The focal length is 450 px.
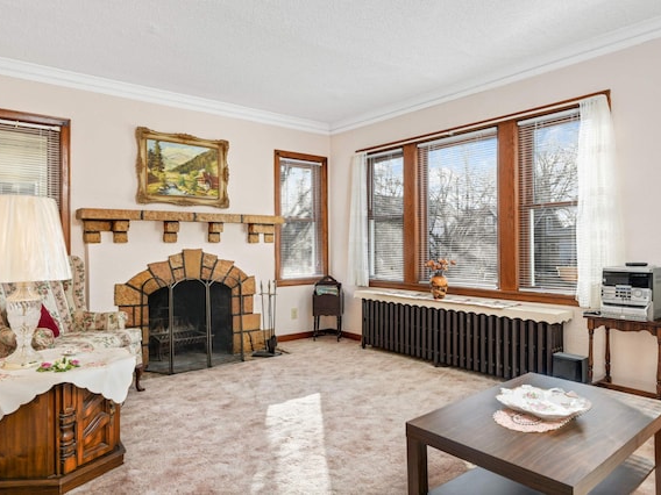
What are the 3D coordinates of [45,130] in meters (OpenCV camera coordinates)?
(-2.56, -1.05, 3.98)

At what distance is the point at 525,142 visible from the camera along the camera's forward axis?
163 inches

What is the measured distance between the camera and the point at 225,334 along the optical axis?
16.7 ft

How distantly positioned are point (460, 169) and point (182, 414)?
3.45 m

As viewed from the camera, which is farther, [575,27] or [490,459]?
[575,27]

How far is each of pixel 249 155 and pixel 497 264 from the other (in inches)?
118

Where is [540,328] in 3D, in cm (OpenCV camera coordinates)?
(172, 66, 375)

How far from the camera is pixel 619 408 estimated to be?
6.90 feet

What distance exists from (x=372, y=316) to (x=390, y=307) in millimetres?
303

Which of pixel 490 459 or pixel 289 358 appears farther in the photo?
pixel 289 358

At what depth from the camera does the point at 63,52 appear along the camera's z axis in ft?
11.8

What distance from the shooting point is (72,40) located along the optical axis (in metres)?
3.39

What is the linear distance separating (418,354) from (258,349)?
5.89ft

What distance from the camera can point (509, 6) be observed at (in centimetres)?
302

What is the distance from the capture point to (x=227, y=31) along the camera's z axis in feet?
10.9

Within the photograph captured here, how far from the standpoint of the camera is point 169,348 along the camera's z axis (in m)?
4.46

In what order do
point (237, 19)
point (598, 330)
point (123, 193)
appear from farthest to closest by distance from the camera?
point (123, 193)
point (598, 330)
point (237, 19)

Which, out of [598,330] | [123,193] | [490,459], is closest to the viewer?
[490,459]

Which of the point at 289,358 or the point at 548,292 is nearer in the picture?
the point at 548,292

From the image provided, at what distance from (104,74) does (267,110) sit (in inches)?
71.2

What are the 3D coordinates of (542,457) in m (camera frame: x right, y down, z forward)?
(0.76, 0.76, 1.64)

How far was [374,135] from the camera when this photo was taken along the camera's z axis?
551 centimetres

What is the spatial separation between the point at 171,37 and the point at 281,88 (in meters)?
1.36
